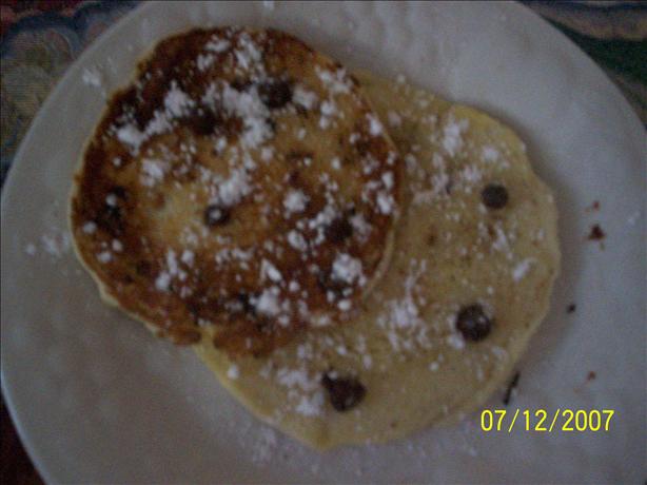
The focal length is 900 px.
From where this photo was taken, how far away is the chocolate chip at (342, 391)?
The chocolate chip at (342, 391) sits about 27.9 cm away.
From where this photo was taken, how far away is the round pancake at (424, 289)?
The round pancake at (424, 289) sits about 28.9 cm away.
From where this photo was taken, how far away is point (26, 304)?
Point (26, 304) sits about 28.1 cm away.
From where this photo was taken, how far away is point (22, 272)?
Point (22, 272) sits about 28.4 cm away.
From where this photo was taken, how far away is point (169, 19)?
Point (169, 19) sits about 30.0 cm away.
